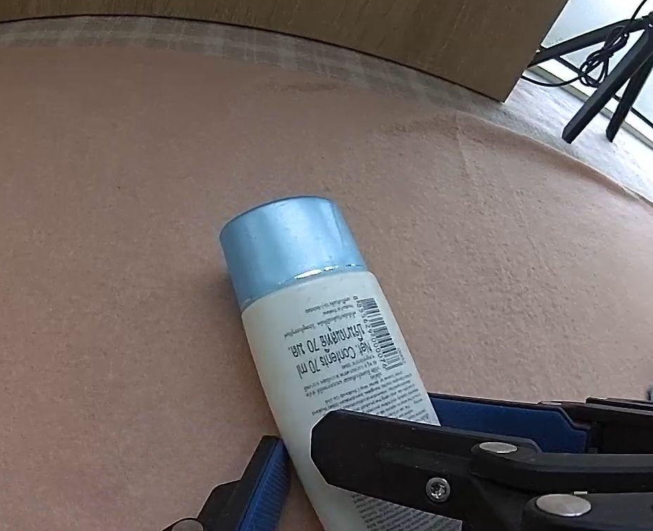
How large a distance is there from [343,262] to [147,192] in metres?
0.089

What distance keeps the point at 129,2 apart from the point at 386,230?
234 millimetres

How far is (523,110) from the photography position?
34.6 cm

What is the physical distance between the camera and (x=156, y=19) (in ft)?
0.783

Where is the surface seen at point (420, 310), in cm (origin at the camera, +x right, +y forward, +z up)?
(3.8, 17.0, -1.8)

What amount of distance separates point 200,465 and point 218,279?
64 millimetres

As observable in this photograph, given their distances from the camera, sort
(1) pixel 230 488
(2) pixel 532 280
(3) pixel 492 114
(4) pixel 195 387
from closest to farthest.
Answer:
1. (1) pixel 230 488
2. (4) pixel 195 387
3. (2) pixel 532 280
4. (3) pixel 492 114

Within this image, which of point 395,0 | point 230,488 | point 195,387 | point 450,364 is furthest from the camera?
point 395,0

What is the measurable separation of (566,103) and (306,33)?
336mm

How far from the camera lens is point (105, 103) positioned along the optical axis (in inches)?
7.13

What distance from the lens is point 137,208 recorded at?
0.505ft

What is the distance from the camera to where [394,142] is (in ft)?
0.754

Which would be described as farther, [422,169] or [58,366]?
[422,169]

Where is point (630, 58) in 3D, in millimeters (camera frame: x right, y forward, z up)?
(274, 299, 213)

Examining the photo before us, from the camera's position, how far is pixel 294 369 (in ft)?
0.366

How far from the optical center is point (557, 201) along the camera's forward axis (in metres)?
0.267

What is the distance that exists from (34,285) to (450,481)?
0.140 meters

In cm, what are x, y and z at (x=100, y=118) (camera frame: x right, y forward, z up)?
(-10.6, 17.5, 7.2)

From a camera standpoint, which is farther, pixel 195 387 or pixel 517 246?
pixel 517 246

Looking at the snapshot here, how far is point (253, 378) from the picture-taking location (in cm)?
13.2

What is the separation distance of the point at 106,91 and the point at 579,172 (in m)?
0.343

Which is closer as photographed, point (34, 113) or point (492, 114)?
point (34, 113)

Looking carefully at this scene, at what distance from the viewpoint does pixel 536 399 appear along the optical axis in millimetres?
164
